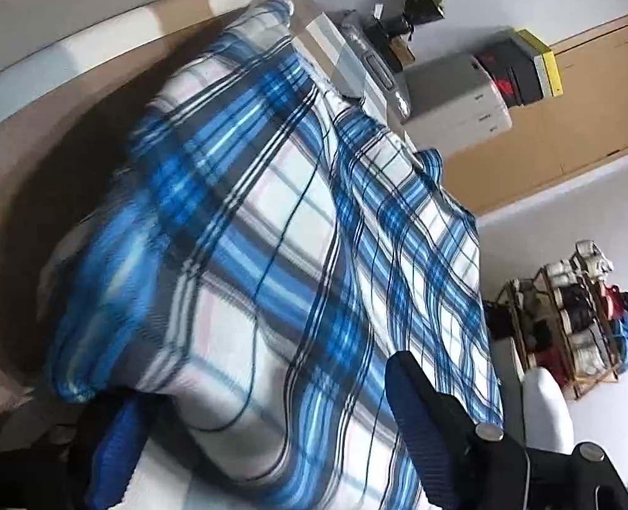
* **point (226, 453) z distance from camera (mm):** 98
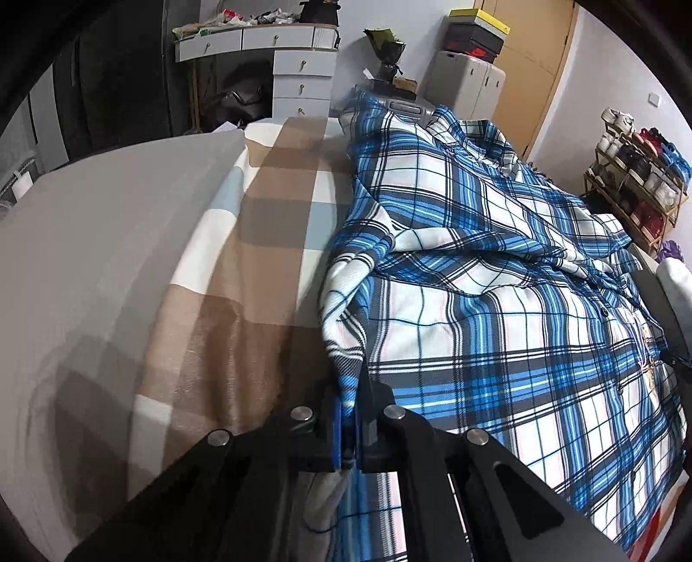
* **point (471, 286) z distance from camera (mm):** 173
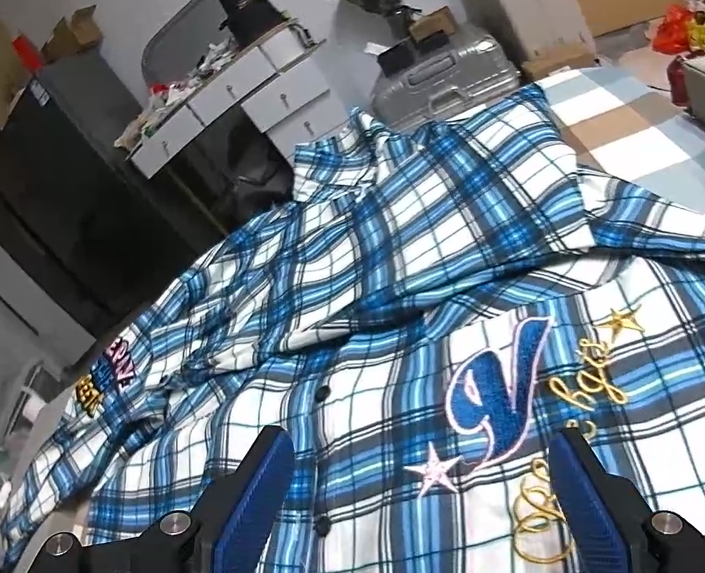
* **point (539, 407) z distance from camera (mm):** 175
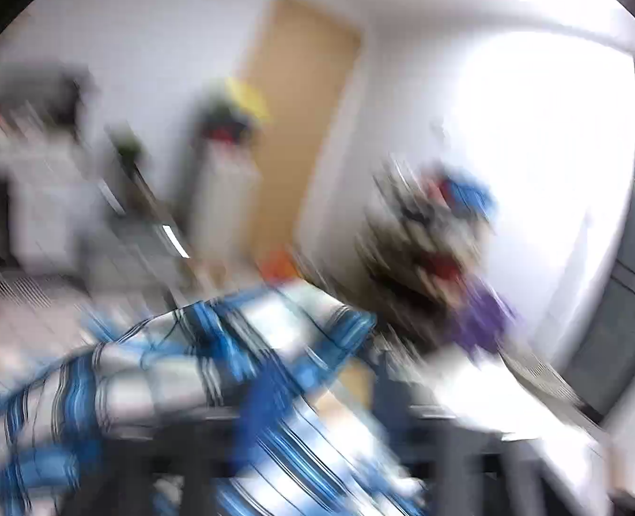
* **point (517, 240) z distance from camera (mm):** 1213
